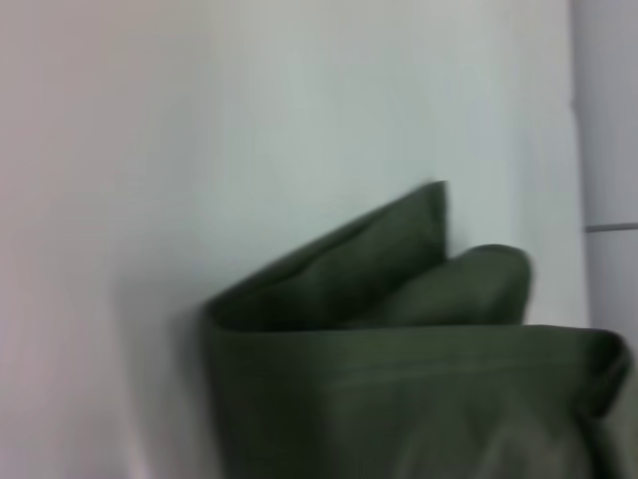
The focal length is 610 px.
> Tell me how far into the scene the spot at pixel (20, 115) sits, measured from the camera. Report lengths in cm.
15.9 cm, roughly.
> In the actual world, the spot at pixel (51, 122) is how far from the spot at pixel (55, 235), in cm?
That's roughly 3.1 cm.
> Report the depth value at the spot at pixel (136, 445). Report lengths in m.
Depth: 0.182 m.
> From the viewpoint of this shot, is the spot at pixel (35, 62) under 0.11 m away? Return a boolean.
False
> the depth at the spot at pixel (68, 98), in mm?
Close to 170 mm.
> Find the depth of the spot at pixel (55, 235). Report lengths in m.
Depth: 0.164 m.
